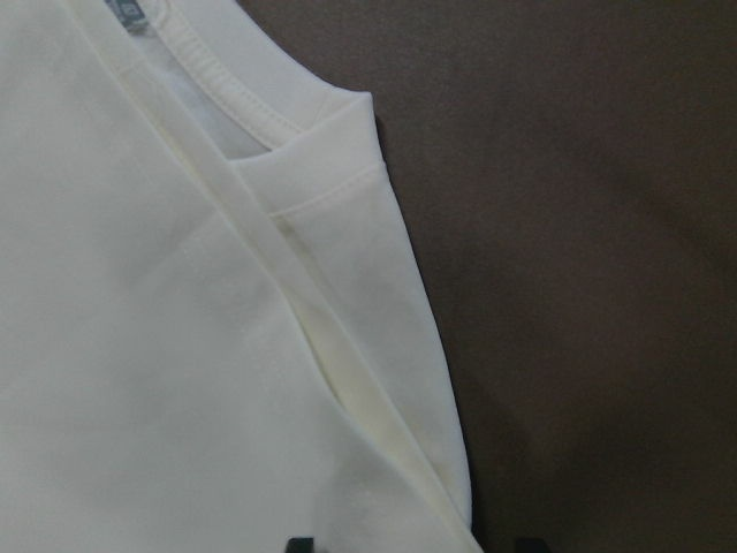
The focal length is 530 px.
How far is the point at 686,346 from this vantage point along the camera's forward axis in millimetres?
146

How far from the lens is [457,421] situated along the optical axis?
0.157 meters

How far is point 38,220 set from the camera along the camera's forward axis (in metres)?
0.190

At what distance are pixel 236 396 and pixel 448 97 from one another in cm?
11.6

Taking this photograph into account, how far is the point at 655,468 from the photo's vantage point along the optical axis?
145 millimetres

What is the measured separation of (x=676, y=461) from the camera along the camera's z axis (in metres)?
0.144

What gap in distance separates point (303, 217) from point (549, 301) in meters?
0.079

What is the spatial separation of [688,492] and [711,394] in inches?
1.07

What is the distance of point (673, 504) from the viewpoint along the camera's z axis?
14.4 centimetres

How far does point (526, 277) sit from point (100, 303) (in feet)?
0.464

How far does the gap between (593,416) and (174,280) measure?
0.137 m

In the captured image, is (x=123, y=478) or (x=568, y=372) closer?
(x=568, y=372)

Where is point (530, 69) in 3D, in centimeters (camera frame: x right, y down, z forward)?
(4.9, -6.2, 16.1)

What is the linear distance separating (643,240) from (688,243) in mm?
12

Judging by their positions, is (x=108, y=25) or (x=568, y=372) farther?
(x=108, y=25)

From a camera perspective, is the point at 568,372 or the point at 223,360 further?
the point at 223,360

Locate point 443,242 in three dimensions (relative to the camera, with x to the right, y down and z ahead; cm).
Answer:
(2.2, -1.0, 16.2)

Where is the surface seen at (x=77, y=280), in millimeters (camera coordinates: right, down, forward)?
(-102, 2, 185)

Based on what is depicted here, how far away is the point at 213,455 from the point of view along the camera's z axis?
17.1 centimetres

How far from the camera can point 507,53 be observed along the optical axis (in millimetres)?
163

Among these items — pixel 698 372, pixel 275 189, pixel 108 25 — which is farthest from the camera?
pixel 108 25

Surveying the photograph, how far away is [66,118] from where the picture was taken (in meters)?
0.190

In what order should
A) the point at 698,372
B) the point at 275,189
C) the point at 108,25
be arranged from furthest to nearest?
the point at 108,25, the point at 275,189, the point at 698,372
